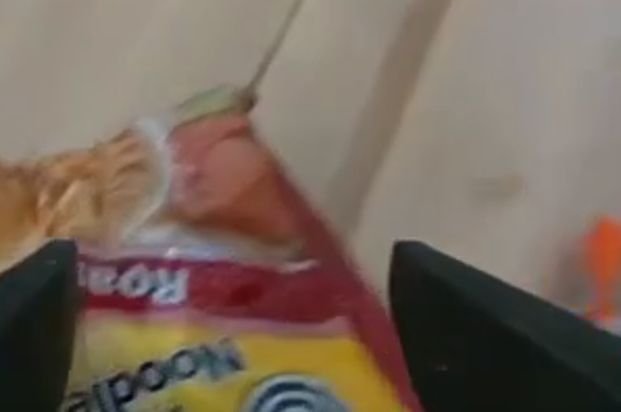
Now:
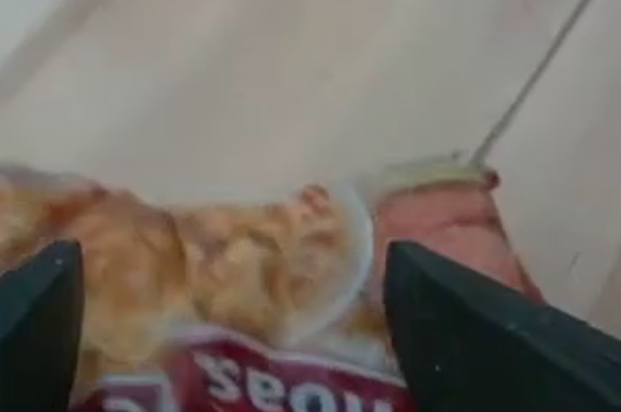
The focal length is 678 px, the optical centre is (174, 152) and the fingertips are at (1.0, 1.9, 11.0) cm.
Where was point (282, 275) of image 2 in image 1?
[105, 199]
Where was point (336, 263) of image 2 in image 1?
[147, 180]
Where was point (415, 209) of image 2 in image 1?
[197, 133]
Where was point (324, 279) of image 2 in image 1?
[138, 195]
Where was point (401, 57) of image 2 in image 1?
[193, 5]
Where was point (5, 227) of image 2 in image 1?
out of view
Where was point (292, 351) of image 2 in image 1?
[119, 250]
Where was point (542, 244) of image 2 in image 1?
[298, 140]
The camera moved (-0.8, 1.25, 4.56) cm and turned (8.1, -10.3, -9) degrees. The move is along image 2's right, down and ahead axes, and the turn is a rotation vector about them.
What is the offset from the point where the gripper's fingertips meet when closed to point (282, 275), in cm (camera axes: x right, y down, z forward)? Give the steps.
Match in image 1: (105, 199)
Lens distortion: small
Without the rotation = (105, 199) rotated by (-8.1, 10.3, 9) degrees = (213, 294)
Parallax in x = 213 − 282 = -69 px
Pixels from centre = 213 − 174 = 39 px
Depth = (focal length × move right − pixels from centre × move ahead) / parallax = (678 × (-0.8) − 39 × 4.56) / (-69) = (-542.4 − 177.84) / (-69) = -720.24 / (-69) = 10.4 cm
Right of the camera = (x − centre x) × depth / focal length = (282 − 174) × 10.4 / 678 = 1.7 cm
Down from the camera = (y − centre y) × depth / focal length = (275 − 152) × 10.4 / 678 = 1.9 cm
Offset = (right, down, depth) − fingertips = (1.7, 1.9, 10.4) − (1.0, 1.9, 11.0) = (0.7, 0.0, -0.6) cm
Between the fingers? yes
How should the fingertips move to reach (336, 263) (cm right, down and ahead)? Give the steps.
Match in image 1: (147, 180)
Lens distortion: small
Without the rotation = (147, 180) rotated by (-8.1, 10.3, 9) degrees = (258, 283)
Parallax in x = 258 − 336 = -78 px
Pixels from centre = 258 − 174 = 84 px
Depth = (focal length × move right − pixels from centre × move ahead) / parallax = (678 × (-0.8) − 84 × 4.56) / (-78) = (-542.4 − 383.04) / (-78) = -925.44 / (-78) = 11.9 cm
Right of the camera = (x − centre x) × depth / focal length = (336 − 174) × 11.9 / 678 = 2.8 cm
Down from the camera = (y − centre y) × depth / focal length = (263 − 152) × 11.9 / 678 = 1.9 cm
Offset = (right, down, depth) − fingertips = (2.8, 1.9, 11.9) − (1.0, 1.9, 11.0) = (1.8, 0.0, 0.9) cm
Between the fingers? maybe
